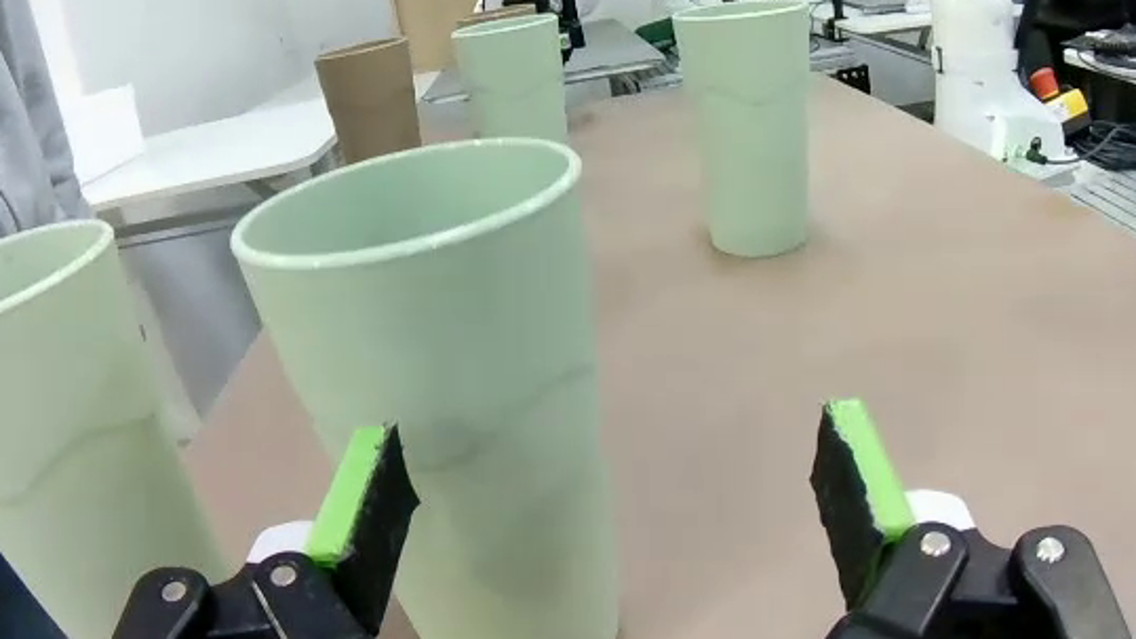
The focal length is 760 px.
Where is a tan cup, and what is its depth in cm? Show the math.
Location: (365, 79)
Endpoints: (330, 110), (414, 89)
Apparent size = sqrt((414 - 330)^2 + (110 - 89)^2) = 87 px
Physical size: about 7.8 cm
Distance from the camera = focal length * physical size / apparent size = 760 * 7.8 / 87 = 68.1 cm
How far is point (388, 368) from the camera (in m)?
0.160
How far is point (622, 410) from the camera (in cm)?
36.0
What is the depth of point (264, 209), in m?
0.196
